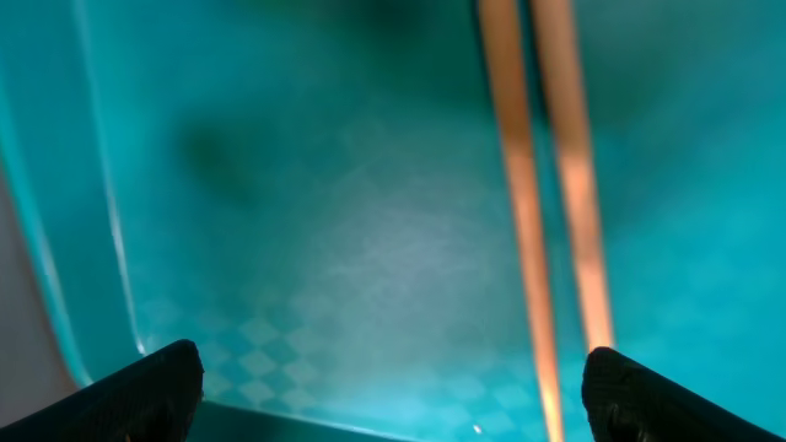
Does pointing the jaws straight at the chopsticks near column 529, row 184 require an upward or a downward shift in the gripper camera image? I'd say up.
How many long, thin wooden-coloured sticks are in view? There are two sticks in view.
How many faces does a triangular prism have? A triangular prism has five faces.
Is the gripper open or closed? The gripper is open.
distance camera the chopsticks near column 529, row 184 The depth is 10.5 centimetres.
In the photo, does the chopsticks near column 529, row 184 appear to the left of the hand? No.
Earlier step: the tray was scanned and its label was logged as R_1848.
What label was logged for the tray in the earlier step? It was R_1848.
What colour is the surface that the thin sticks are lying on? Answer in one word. Teal
